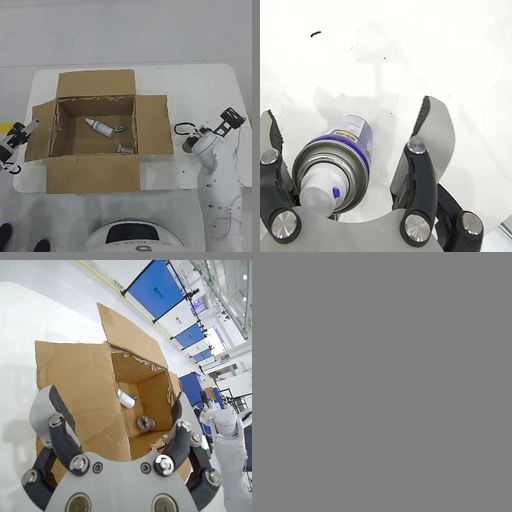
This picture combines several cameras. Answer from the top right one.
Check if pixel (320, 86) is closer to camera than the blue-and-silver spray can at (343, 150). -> no
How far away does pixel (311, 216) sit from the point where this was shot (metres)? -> 0.062 m from the camera.
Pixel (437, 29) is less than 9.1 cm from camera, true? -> no
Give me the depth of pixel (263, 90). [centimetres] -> Maybe 17.9 cm.
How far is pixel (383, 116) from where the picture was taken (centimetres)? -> Its depth is about 18.5 cm.
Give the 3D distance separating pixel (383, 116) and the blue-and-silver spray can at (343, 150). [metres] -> Around 0.092 m, point to point.
